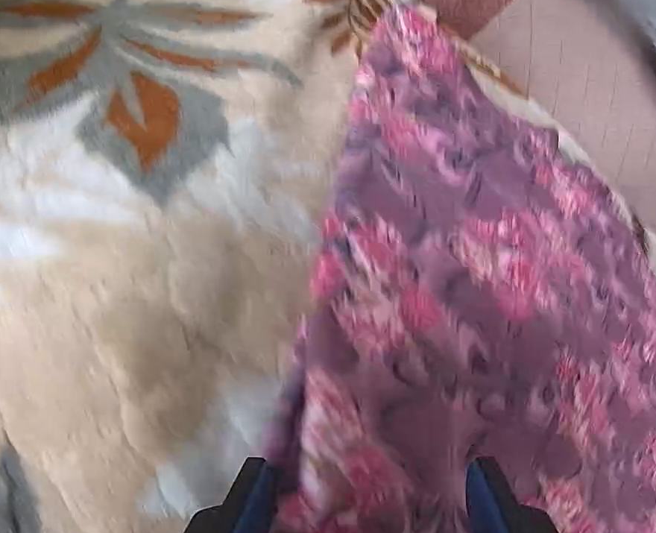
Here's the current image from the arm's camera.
Prompt: is the camera less than 0.1 meters away from pixel (x=355, y=179)
Response: no

Prompt: Judge whether the cream blanket at (x=43, y=279) lies more than 0.18 meters away from the camera.
Response: no

Prompt: Pixel (x=515, y=88) or pixel (x=376, y=244), farther from camera?
Response: pixel (x=515, y=88)

Prompt: Tell me the distance between pixel (x=56, y=263) and the cream blanket at (x=43, y=279). Report lengths in metres.
Response: 0.006

Prompt: Estimate, in the real 3D scene, the distance from pixel (x=376, y=244) to pixel (x=515, y=88). Report lengths in metres.
Response: 0.324

Prompt: depth of pixel (x=652, y=400)
Report lengths in metres.
Response: 0.283

Prompt: Which of pixel (x=56, y=263) and pixel (x=34, y=511) is the camera farther from?
Response: pixel (x=56, y=263)

Prompt: Estimate the real-world distance between pixel (x=34, y=511) and pixel (x=136, y=221). Report lengths in metres.
Response: 0.081

